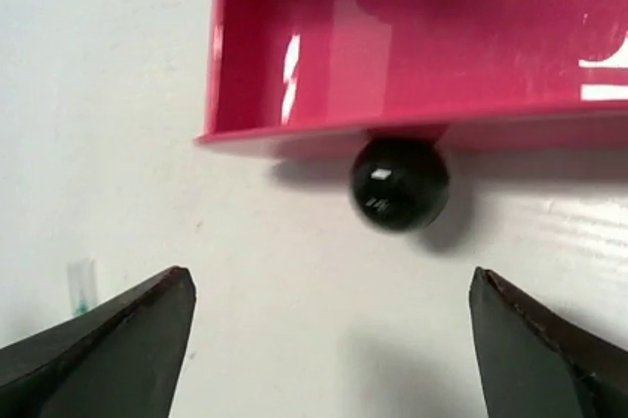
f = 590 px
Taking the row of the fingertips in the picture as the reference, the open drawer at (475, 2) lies above it.
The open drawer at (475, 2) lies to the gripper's right.
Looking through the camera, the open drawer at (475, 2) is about 7 inches away.
